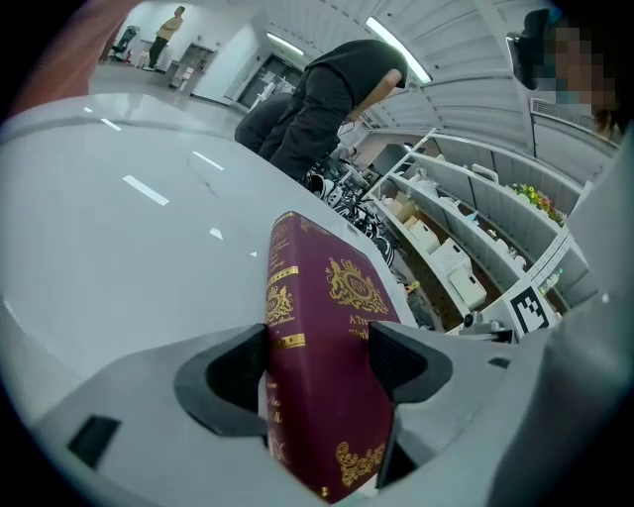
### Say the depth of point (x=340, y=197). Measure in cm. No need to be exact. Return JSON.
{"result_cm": 142}

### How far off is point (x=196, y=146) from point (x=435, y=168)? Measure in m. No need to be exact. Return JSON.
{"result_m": 2.15}

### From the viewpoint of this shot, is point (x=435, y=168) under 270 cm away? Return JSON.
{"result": true}

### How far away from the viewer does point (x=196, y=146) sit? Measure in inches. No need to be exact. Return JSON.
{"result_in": 8}

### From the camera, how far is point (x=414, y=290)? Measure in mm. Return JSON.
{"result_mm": 1521}

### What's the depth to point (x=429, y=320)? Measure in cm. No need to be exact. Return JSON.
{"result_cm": 114}

